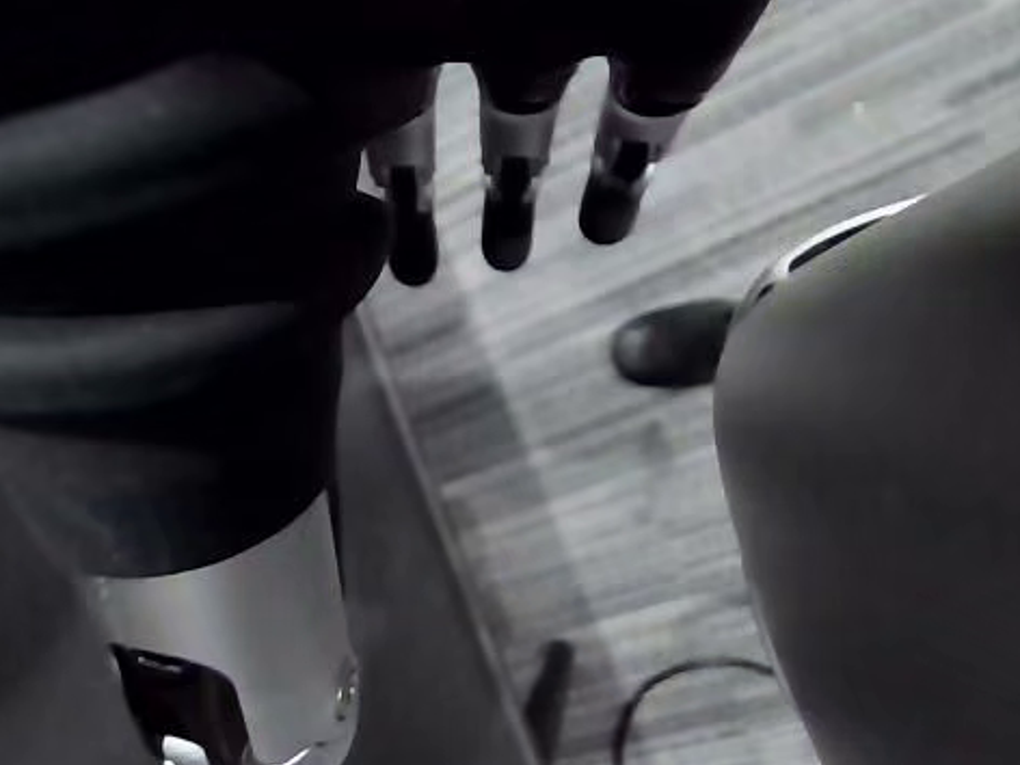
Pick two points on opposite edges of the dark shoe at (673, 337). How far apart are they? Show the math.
Real size ≈ 6.9 cm
Edge pixels: (673, 307), (673, 387)
Size in the image = 387 − 307 = 80 px
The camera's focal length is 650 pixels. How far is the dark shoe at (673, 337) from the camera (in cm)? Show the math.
Depth = focal length × real size / size in the image = 650 × 6.9 / 80 = 56.1 cm
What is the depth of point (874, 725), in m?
0.149
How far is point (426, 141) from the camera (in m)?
0.147
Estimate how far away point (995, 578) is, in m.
0.120
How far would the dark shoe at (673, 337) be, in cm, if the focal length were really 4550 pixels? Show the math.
Depth = focal length × real size / size in the image = 4550 × 6.9 / 80 = 392.4 cm
